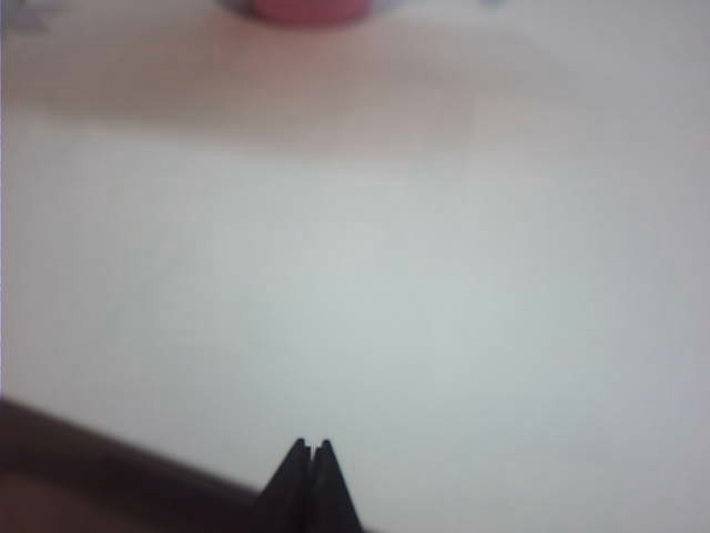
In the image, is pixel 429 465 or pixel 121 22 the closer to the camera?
pixel 429 465

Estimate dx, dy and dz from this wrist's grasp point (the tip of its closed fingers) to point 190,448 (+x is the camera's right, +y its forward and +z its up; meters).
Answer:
(-0.047, 0.071, -0.023)

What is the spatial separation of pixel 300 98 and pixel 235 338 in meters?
0.150

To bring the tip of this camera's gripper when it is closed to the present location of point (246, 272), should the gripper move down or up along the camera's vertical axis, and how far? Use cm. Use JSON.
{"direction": "up", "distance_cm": 3.4}

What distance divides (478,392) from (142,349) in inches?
4.87

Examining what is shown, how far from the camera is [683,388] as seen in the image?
175mm

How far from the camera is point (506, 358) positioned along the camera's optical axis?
18.3 cm

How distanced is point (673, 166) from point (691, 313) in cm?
8.4

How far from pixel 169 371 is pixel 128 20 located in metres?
0.265

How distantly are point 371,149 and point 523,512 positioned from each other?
17.1 cm

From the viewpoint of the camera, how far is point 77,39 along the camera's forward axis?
322mm

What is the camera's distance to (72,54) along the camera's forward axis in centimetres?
31.1

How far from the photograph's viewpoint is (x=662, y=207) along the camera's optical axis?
0.225m

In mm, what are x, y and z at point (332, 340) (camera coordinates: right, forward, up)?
(-11, 189, -28)

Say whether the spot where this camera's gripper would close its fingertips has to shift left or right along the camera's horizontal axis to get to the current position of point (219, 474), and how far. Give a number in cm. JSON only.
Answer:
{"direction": "left", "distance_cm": 3.6}

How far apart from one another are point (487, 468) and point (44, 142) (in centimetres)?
26.0

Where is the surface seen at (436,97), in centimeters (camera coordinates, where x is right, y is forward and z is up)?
(4.1, 27.8, 9.2)

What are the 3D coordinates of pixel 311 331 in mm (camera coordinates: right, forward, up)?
(-19, 192, -25)

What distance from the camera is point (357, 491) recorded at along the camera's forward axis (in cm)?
15.8

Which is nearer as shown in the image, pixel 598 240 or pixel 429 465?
pixel 429 465

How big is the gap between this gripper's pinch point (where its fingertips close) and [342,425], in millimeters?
76

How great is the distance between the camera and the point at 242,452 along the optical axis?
0.165 metres

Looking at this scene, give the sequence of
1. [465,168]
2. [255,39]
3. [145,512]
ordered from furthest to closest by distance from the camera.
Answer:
[255,39]
[465,168]
[145,512]

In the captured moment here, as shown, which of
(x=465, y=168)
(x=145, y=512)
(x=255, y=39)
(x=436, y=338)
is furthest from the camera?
(x=255, y=39)

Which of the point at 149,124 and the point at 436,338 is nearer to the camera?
the point at 436,338

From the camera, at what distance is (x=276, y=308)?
198 mm

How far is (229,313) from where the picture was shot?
19.7cm
